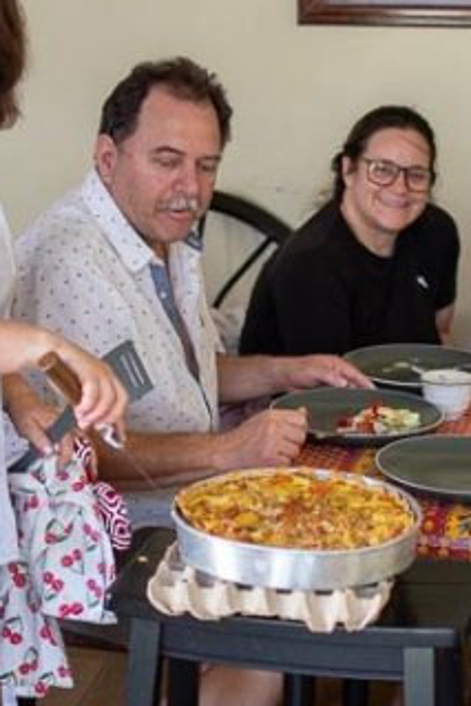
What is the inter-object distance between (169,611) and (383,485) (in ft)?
1.10

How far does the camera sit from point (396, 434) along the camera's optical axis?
7.09ft

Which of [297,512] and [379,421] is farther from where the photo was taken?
[379,421]

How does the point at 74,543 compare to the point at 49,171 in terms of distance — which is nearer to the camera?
the point at 74,543

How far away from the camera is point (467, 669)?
3.00m

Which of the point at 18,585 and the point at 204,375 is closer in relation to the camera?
the point at 18,585

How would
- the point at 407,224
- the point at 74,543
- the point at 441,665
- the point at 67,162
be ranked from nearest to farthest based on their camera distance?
the point at 441,665, the point at 74,543, the point at 407,224, the point at 67,162

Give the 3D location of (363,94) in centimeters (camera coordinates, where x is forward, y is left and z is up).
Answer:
(346, -30, 61)

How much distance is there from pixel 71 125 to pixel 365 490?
6.76 feet

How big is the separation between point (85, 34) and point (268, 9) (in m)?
0.45

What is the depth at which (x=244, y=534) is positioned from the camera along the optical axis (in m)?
1.62

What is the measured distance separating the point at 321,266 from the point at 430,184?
0.28 metres

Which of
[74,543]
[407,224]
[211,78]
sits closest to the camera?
[74,543]

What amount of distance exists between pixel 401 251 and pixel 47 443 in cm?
118

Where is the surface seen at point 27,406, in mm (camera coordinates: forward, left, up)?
(2007, 284, -73)

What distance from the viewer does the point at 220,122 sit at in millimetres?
2395

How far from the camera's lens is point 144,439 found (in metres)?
2.19

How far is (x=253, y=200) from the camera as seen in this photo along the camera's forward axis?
3577mm

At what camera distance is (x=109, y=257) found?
2257 mm

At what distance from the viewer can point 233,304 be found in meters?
3.60

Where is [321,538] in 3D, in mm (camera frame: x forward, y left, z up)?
(1610, -95, -205)

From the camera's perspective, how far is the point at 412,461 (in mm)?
2031

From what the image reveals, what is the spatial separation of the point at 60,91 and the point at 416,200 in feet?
3.81
